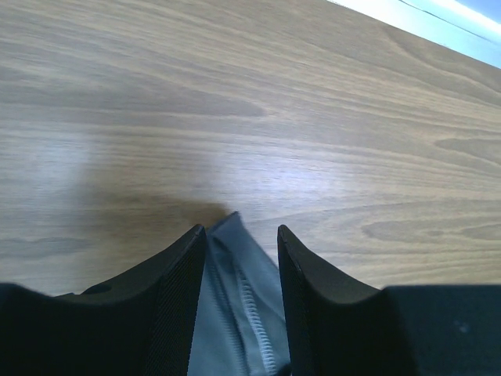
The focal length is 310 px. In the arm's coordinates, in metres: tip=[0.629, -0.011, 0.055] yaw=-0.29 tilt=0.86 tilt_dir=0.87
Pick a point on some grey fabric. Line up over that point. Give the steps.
Grey fabric: at (240, 333)
Spot straight below the gripper: (223, 221)
Gap right in the image ≈ 0.010 m
Gap up in the image ≈ -0.069 m
Image right, in the arm's axes = (cos(yaw), sin(yaw)) = (cos(-0.29), sin(-0.29)) = (0.958, -0.286)
Image up, in the arm's axes = (-sin(yaw), cos(yaw)) = (0.286, 0.958)
Move = gap right × image right + gap up × image up = 0.010 × (0.958, -0.286) + (-0.069) × (0.286, 0.958) = (-0.010, -0.069) m
New position = tip + move = (0.629, -0.011) + (-0.010, -0.069) = (0.619, -0.080) m
Distance to move = √((-0.010)² + (-0.069)²) = 0.070 m
Lined up already (within 0.02 m)? 0.070 ≥ 0.02, so no
